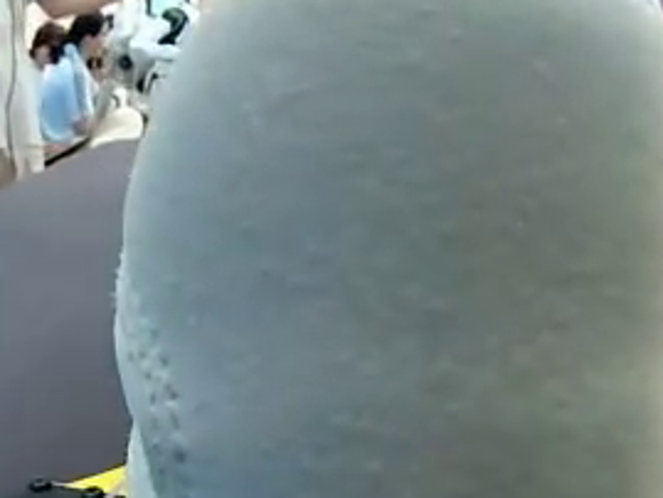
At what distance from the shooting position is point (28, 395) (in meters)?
0.176

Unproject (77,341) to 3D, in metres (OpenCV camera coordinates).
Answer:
(-0.117, 0.041, 0.216)

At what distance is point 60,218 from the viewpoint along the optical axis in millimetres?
411

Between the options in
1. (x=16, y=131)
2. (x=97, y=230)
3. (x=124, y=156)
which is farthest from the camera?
(x=16, y=131)

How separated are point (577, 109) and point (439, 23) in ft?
0.050

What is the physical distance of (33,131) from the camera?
1.026m

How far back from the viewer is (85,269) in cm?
29.8

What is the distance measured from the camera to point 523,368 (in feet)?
0.140

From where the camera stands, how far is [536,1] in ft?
0.144

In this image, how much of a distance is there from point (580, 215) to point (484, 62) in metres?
0.016

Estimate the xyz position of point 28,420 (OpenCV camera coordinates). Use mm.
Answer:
(-114, 61, 161)

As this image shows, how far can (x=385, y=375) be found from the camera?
4.3 cm

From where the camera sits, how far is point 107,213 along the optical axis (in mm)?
421

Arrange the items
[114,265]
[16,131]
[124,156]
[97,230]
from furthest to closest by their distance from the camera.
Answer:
[16,131]
[124,156]
[97,230]
[114,265]

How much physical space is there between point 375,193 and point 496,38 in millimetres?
19

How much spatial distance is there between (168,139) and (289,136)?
14 millimetres

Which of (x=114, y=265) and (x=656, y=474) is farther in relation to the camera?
(x=114, y=265)

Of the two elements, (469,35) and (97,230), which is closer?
(469,35)

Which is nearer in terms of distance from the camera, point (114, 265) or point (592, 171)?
point (592, 171)

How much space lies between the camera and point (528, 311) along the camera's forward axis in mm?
43

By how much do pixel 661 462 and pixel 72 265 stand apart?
334mm

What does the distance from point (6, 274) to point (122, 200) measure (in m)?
0.177

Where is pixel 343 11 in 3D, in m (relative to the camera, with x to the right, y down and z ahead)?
(0.001, -0.023, 0.046)
